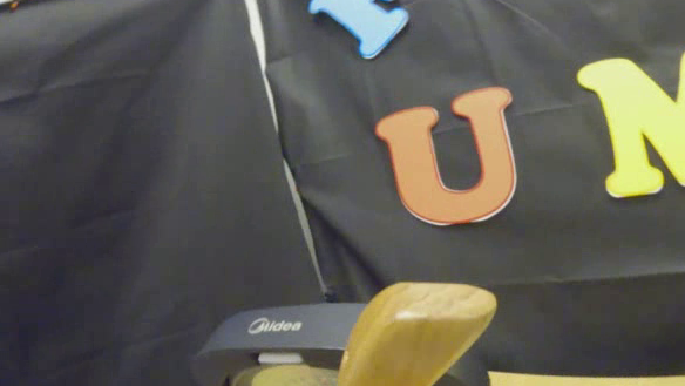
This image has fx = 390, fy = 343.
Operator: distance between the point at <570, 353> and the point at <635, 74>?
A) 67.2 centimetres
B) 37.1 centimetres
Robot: A)
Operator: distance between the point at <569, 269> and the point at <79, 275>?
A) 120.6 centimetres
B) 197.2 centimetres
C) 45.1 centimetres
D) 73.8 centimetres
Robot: A)
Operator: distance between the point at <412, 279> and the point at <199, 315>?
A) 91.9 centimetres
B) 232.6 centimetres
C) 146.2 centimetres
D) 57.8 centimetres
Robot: D)
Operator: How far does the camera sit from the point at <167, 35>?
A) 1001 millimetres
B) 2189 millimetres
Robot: A)
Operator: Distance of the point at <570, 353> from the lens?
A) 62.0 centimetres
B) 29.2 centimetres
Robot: A)
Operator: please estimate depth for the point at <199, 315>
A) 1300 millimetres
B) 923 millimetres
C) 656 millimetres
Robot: B)
